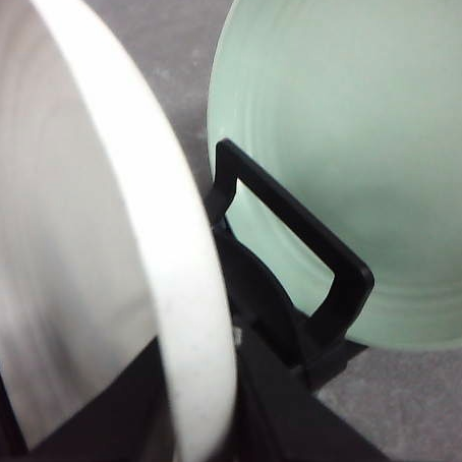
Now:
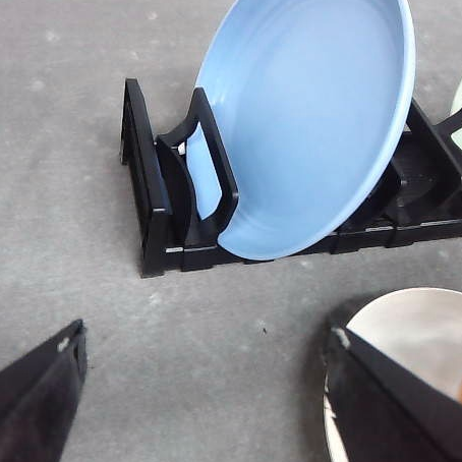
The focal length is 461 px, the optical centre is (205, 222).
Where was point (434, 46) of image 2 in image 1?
[211, 61]
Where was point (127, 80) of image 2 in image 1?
out of view
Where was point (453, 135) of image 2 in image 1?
[228, 220]
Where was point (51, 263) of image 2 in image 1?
out of view
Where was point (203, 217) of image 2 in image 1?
out of view
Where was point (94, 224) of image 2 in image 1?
out of view
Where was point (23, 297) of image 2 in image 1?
out of view
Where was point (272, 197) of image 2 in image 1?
out of view
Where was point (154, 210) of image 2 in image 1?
out of view
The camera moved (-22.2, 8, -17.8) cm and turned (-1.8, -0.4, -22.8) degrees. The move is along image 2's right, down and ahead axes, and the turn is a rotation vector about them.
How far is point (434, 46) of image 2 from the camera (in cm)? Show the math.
In image 1: (211, 61)
Lens distortion: small
Without the rotation = (211, 61) rotated by (1.8, 0.4, 22.8) degrees = (280, 61)
Disparity in x = 280 − 434 = -154 px
Pixels from centre = 280 − 205 = 75 px
Depth = (focal length × move right − pixels from centre × move ahead) / disparity = (461 × (-22.2) − 75 × (-17.8)) / (-154) = (-10234.2 − (-1335)) / (-154) = -8899.2 / (-154) = 57.8 cm
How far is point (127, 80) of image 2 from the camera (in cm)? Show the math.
In image 1: out of view, so can't triangulate
Depth by eye ≈ 33.3 cm
